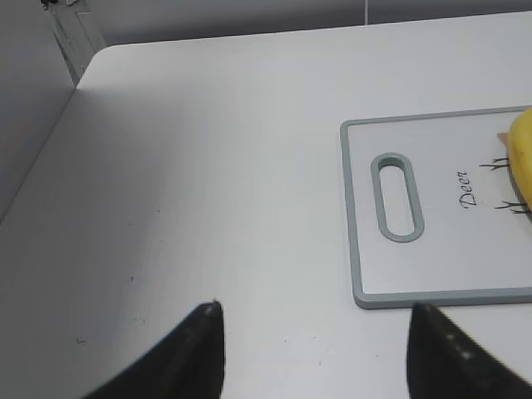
> How far ahead of your fingertips is the board near (427, 246), counting only the way the gripper faces?
268 mm in the pointing direction.
> How should I move, left or right, to get my gripper in line with the board near (427, 246)?
Right, that's it.
